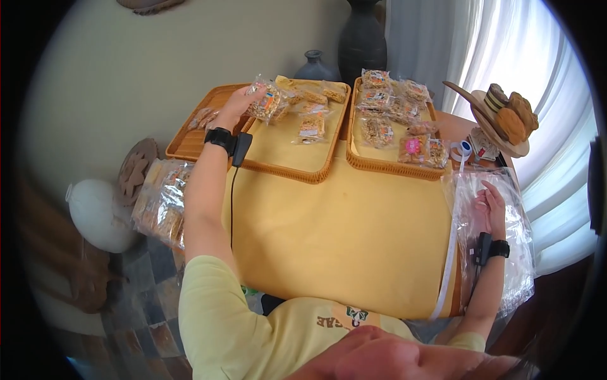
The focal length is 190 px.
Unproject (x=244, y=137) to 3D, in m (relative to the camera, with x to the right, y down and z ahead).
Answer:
(-0.128, -0.095, 0.362)

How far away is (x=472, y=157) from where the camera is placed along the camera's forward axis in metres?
0.396

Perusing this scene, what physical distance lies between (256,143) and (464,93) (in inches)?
22.51

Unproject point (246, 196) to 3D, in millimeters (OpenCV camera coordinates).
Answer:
(-142, 27, 428)

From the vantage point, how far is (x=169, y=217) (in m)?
0.351

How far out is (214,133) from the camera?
318 mm

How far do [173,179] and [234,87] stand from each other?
17.03 inches

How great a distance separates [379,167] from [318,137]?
0.517 feet

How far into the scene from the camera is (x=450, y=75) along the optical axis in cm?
87.5

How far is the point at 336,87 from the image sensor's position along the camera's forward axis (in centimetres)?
52.0

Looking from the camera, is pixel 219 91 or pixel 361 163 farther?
pixel 219 91

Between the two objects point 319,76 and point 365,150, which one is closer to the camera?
point 365,150

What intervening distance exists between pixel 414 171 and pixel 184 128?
2.334 feet

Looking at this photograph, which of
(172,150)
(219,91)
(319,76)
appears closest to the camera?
(172,150)

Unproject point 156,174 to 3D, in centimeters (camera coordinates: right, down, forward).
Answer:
(-42.7, -3.1, 41.9)

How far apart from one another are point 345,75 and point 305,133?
1.158 meters

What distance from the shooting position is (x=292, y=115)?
520 mm

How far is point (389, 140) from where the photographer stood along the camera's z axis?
16.78 inches

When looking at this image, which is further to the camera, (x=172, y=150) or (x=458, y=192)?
(x=172, y=150)

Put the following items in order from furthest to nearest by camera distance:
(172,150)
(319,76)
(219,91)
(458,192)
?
(319,76), (219,91), (172,150), (458,192)

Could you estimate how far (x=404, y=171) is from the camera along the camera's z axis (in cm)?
38.6

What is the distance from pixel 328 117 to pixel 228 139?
280 mm

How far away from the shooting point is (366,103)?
45.9 centimetres
